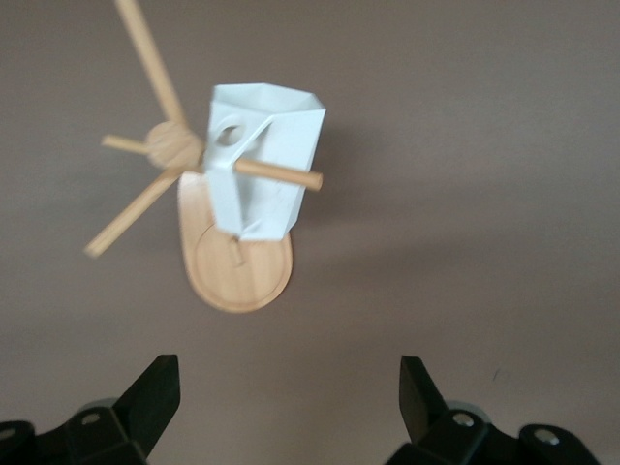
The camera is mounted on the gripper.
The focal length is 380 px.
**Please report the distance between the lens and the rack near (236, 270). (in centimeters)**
Approx. 49.4 cm.

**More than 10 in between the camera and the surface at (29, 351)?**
Yes.

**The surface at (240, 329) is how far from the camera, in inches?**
Approx. 20.3 in.

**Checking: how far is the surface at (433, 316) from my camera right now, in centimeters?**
Approx. 54.6 cm.

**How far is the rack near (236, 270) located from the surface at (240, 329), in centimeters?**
Approx. 8.6 cm.

